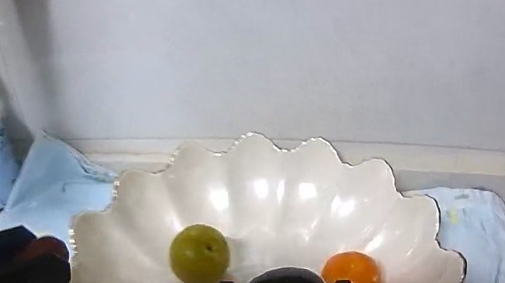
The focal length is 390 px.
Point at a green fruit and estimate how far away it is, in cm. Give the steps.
Pixel: (200, 252)
Edge pixels: (170, 256), (229, 256)
Span in pixels = 229 - 170 = 59 px
True span ≈ 4.5 cm
Distance = focal length · true span / span in pixels = 390 · 4.5 / 59 = 29.7 cm
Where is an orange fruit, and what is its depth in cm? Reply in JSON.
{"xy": [353, 266], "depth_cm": 26.9}
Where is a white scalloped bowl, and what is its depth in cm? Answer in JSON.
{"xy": [297, 206], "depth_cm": 34.9}
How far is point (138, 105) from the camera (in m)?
0.369
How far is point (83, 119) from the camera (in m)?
0.384
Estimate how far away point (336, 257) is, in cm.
28.0
